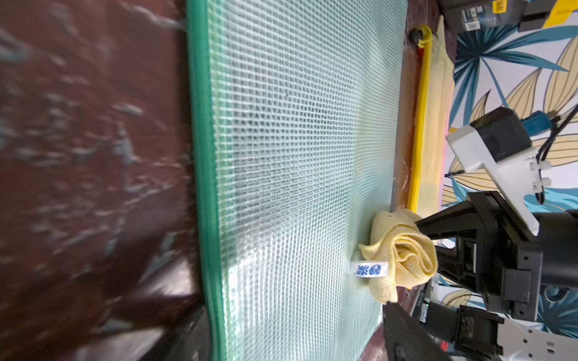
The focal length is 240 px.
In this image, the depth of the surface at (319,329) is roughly 17.3 centimetres.
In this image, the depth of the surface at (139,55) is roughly 7.3 centimetres.
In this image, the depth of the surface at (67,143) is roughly 6.3 centimetres.
